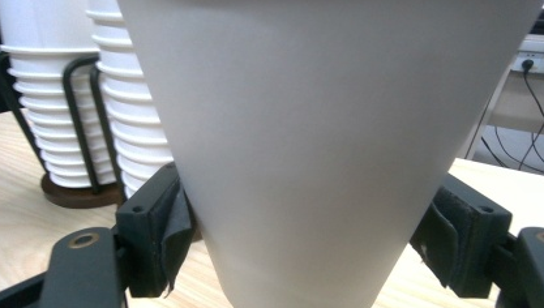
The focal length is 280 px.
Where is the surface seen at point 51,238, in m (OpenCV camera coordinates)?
(-0.173, 0.066, 0.220)

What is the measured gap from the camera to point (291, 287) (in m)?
0.07

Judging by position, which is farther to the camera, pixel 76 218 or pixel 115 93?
pixel 76 218

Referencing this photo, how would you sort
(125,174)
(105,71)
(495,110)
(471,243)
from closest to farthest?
(471,243) < (105,71) < (125,174) < (495,110)

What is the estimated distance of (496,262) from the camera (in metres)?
0.07

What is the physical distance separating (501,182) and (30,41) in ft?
1.50

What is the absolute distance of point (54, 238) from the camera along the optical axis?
0.722 feet

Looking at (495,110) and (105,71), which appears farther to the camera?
(495,110)

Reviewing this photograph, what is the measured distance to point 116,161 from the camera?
0.22 m

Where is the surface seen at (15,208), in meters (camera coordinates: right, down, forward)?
(-0.230, 0.049, 0.251)

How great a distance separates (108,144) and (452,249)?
22.7cm

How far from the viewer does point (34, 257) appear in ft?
0.67

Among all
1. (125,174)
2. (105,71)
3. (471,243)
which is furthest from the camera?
(125,174)

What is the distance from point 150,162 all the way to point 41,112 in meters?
0.11

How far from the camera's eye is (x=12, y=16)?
0.20 metres

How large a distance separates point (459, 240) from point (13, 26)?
285 millimetres

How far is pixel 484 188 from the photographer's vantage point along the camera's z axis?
11.90 inches

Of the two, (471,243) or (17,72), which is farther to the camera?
(17,72)

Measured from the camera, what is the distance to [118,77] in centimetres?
17.4

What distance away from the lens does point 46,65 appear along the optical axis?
8.14 inches

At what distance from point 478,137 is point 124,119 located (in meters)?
1.69

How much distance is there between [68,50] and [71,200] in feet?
0.42

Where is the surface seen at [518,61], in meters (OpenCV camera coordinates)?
(1.074, -0.401, 1.233)
